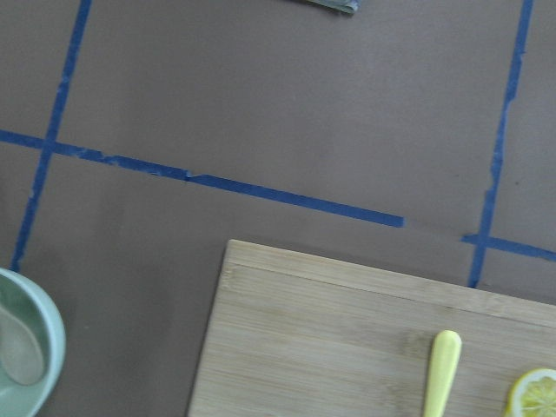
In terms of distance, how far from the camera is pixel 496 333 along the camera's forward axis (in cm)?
33.9

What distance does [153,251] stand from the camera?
13.95 inches

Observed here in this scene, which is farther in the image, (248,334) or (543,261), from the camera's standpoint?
(543,261)

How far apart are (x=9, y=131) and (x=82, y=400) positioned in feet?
0.803

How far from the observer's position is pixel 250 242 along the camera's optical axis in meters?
0.356

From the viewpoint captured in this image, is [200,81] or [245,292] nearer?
[245,292]

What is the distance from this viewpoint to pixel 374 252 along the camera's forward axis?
358 mm

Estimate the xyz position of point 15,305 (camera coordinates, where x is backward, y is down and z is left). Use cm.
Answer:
(-32.6, 8.0, 21.5)

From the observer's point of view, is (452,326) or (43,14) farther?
(43,14)

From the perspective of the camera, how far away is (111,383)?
0.346 m

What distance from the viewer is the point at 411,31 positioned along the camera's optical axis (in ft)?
1.219

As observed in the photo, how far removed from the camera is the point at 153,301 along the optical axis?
1.152ft

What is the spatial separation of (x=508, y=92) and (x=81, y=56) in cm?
39.2

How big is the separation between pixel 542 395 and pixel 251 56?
38.2 cm

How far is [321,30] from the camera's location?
0.370m

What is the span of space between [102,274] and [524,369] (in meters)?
0.370

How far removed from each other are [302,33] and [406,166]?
154mm

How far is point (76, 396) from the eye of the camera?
1.130ft

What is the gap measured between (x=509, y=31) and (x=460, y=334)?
28.1 centimetres

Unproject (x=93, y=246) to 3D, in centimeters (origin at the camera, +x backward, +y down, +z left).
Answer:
(-35.4, 3.4, 16.3)

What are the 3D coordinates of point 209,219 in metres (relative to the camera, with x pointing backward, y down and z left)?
(-0.357, 0.011, 0.062)
